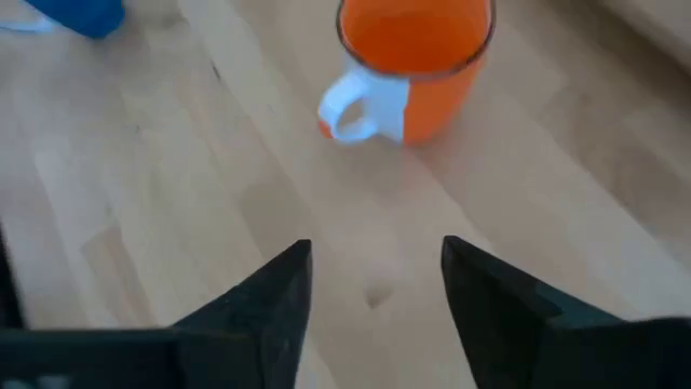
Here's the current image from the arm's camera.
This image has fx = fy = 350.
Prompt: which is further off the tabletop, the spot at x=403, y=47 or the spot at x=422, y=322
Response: the spot at x=403, y=47

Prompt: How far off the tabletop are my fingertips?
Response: 0.149 meters

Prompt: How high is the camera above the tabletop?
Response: 0.259 meters

